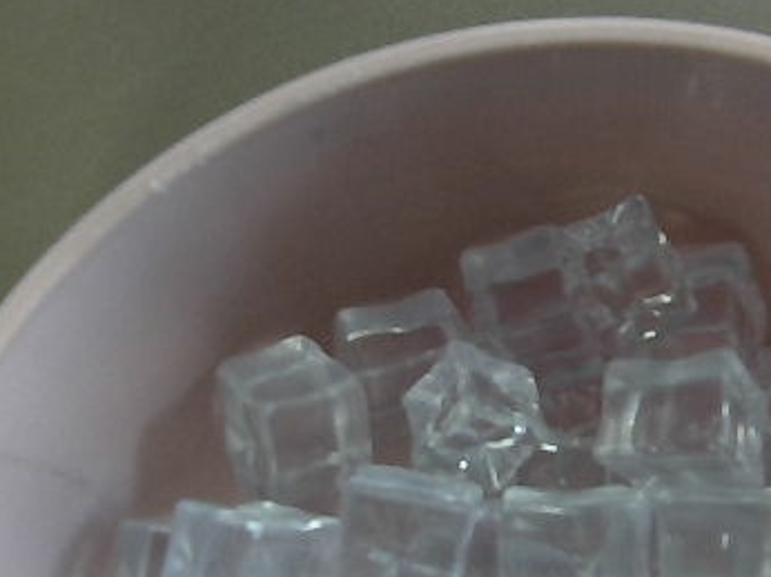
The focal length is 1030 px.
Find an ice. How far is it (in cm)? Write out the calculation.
Location: (293, 404)
Opposite edges: (284, 340), (307, 508)
Apparent span = √((307 − 284)² + (508 − 340)²) = 170 px
True span ≈ 3.2 cm
Depth = focal length × true span ÷ apparent span = 1030 × 3.2 ÷ 170 = 19.4 cm
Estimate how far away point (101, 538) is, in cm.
18.3
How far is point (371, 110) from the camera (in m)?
0.141
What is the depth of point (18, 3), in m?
0.229
